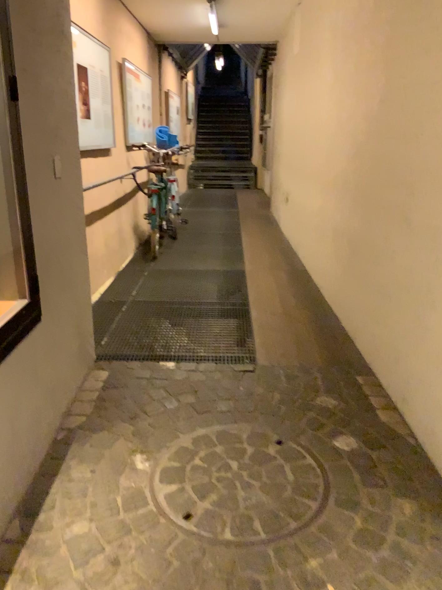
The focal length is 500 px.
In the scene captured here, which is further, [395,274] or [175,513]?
[395,274]

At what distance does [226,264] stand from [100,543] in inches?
141

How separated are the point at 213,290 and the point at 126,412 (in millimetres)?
1966

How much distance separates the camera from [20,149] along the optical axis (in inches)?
66.9

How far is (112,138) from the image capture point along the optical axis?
4540mm

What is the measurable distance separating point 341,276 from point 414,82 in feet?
5.06

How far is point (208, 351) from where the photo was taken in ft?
9.79

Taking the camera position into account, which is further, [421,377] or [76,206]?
[76,206]

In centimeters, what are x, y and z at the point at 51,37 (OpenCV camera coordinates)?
(-64, -97, 186)

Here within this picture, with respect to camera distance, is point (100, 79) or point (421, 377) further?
point (100, 79)

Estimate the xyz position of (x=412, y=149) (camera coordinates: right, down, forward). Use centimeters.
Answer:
(85, -64, 221)

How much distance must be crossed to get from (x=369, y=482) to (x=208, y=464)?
609 millimetres

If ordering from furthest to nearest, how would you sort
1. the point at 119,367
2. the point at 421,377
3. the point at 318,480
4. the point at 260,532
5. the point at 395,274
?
the point at 119,367 → the point at 395,274 → the point at 421,377 → the point at 318,480 → the point at 260,532

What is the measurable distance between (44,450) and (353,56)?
2962mm

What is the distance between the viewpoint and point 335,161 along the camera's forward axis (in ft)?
12.3

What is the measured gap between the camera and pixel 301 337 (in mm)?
3192

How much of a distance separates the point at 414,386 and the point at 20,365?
160 centimetres

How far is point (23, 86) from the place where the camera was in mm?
1745

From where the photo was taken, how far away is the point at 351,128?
328 cm

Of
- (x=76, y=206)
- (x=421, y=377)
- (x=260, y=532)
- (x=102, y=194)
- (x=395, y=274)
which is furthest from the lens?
(x=102, y=194)

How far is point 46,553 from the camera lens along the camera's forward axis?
5.00 ft

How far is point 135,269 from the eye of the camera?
4779 millimetres

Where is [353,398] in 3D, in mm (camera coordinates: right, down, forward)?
(649, 506, 2447)
